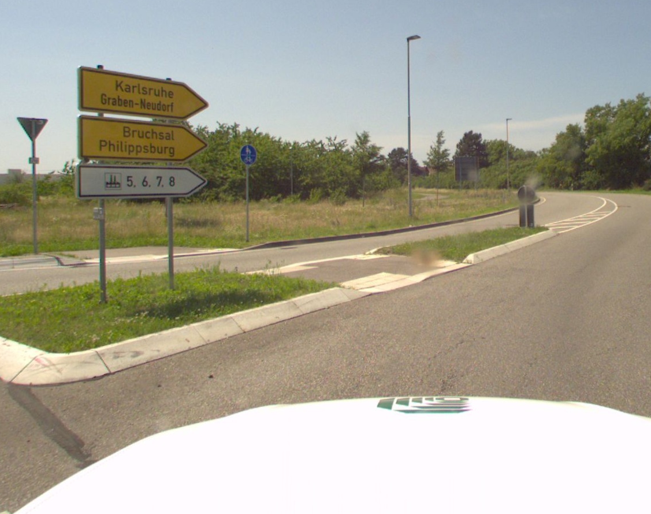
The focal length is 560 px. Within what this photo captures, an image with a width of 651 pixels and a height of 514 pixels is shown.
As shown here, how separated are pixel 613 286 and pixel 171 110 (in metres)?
7.01

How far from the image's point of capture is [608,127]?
63.1 metres

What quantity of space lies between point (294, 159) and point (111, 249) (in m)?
43.8

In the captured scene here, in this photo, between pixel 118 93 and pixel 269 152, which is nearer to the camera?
pixel 118 93

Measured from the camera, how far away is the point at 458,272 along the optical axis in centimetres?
1027

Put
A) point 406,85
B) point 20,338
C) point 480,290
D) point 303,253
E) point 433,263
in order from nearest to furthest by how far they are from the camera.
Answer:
point 20,338, point 480,290, point 433,263, point 303,253, point 406,85

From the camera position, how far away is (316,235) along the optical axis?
18.5 meters

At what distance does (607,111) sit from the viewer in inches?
2747

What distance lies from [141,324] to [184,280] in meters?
2.88

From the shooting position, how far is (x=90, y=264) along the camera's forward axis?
1350 centimetres

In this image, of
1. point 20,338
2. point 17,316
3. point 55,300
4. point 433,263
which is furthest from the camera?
point 433,263

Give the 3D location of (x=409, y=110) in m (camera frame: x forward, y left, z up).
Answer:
(24.49, -3.86, 6.52)

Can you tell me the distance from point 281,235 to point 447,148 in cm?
2560

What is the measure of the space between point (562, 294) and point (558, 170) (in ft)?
241

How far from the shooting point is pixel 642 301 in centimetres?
717

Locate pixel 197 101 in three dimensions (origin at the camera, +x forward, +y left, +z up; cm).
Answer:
(788, 171, 212)

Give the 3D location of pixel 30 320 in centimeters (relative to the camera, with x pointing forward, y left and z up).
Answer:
(655, 299, -60)

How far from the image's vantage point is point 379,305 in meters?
7.43

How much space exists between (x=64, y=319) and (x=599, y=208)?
2904 centimetres

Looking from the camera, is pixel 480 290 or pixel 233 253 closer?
pixel 480 290

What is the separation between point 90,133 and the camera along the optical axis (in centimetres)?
690

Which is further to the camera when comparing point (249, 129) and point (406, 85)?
point (249, 129)

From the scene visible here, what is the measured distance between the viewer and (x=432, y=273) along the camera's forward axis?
9955 millimetres
